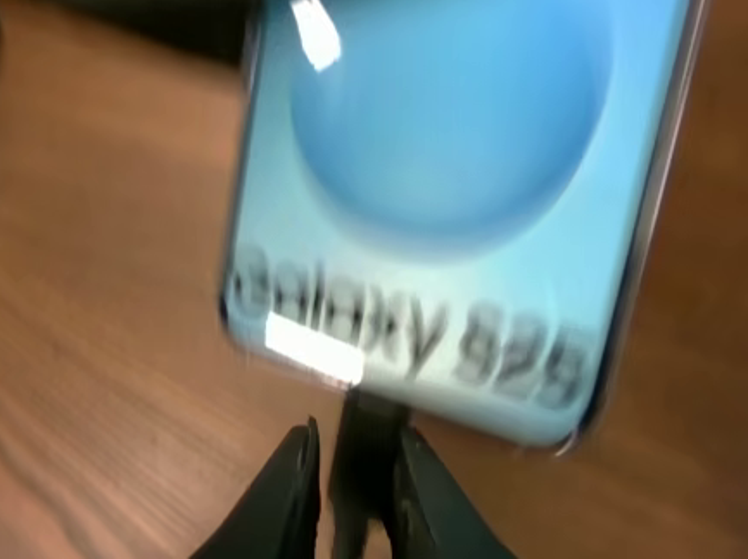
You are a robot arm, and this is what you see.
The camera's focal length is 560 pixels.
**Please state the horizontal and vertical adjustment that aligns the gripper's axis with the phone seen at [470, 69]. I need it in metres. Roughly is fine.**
right: 0.02 / up: 0.06

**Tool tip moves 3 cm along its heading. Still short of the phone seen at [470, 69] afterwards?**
No

